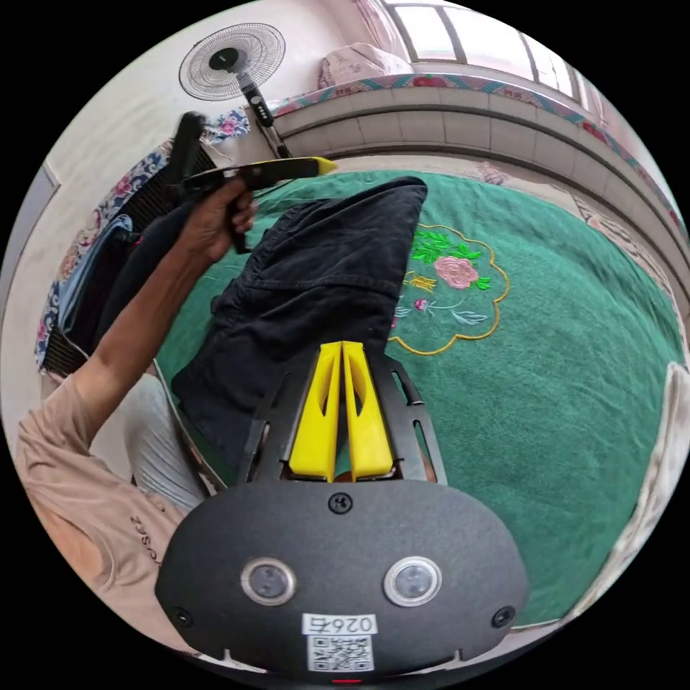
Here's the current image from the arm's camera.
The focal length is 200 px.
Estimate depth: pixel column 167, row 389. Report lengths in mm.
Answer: The depth is 345mm.
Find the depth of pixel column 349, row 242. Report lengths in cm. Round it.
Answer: About 30cm.
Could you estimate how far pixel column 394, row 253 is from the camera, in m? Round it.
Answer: Close to 0.26m.
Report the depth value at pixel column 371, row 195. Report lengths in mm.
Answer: Roughly 314mm.
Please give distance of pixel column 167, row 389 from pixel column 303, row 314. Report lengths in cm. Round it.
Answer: I get 38cm.
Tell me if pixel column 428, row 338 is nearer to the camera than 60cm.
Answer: Yes
